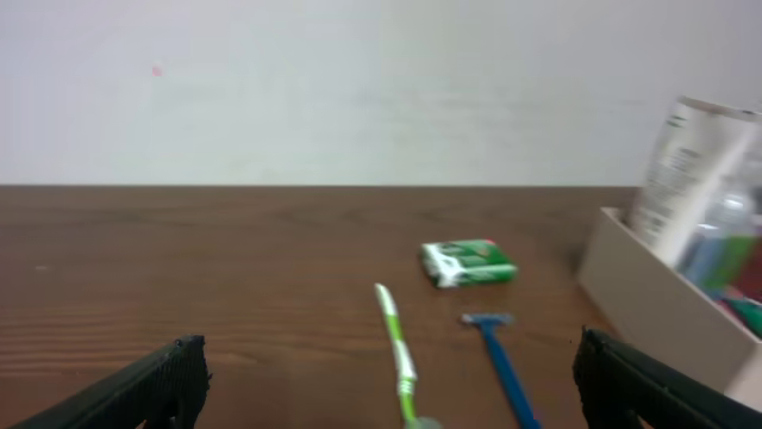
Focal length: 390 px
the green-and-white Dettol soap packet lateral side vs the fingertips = right
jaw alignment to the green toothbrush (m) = right: 0.016 / down: 0.169
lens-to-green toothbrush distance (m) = 0.309
